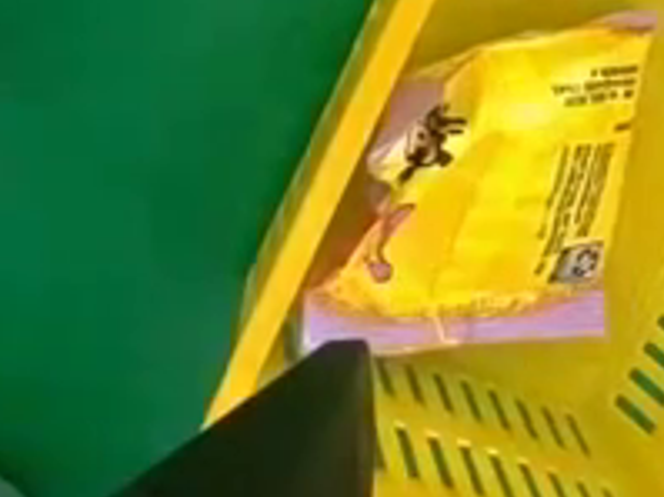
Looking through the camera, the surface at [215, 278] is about 8.8in away.
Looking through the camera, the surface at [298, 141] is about 8.6in away.
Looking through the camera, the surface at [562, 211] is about 8.3in away.
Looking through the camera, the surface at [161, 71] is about 8.2in away.
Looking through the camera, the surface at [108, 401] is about 9.0in away.
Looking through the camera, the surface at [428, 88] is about 7.7in away.
